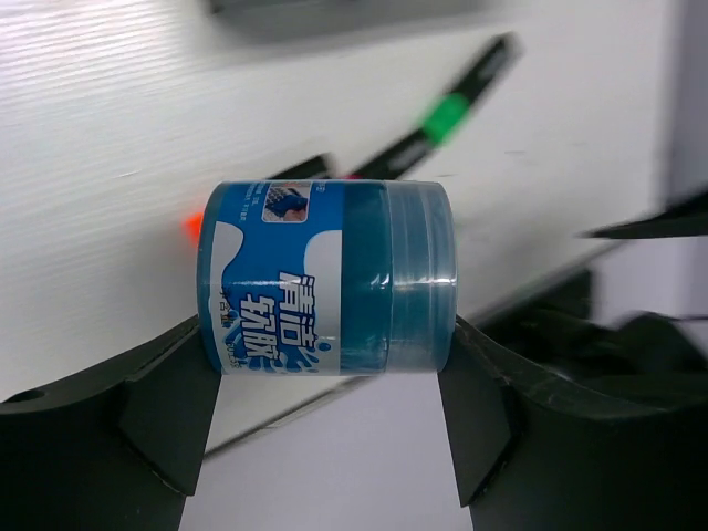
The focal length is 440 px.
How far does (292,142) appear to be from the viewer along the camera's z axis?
0.288 m

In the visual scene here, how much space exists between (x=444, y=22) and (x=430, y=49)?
0.070 feet

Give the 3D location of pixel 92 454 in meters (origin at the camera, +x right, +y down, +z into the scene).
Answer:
(-0.042, 0.031, 0.072)

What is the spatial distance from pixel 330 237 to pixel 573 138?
15.03 inches

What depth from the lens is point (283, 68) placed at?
273mm

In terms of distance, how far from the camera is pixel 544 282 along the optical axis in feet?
1.473

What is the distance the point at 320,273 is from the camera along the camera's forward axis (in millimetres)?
112

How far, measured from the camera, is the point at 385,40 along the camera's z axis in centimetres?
29.7

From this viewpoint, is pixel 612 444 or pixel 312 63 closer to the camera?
pixel 612 444

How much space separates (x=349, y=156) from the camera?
0.309 m

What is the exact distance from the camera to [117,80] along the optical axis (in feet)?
0.773

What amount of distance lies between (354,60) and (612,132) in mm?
294

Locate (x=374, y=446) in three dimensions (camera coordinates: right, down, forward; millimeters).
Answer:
(27, 164, 403)

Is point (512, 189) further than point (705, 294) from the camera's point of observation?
No

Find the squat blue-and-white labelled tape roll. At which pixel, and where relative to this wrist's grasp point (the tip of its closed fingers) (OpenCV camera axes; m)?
(328, 277), offset (0.001, -0.015, -0.038)

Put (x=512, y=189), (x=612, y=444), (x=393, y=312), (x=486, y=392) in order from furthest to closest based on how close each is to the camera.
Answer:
1. (x=512, y=189)
2. (x=393, y=312)
3. (x=486, y=392)
4. (x=612, y=444)

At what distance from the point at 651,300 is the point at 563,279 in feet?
0.638

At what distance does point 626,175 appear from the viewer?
1.506ft
